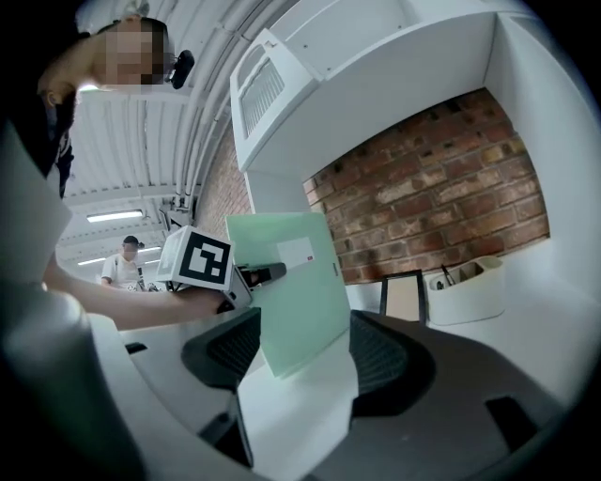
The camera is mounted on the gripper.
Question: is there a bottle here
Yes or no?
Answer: No.

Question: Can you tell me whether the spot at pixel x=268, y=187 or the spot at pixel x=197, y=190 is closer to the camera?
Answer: The spot at pixel x=268, y=187.

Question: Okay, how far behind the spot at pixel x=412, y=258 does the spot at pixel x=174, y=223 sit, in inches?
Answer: ~74.3 inches.

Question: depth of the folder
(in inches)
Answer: ~10.9 inches.

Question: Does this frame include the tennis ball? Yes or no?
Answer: No.

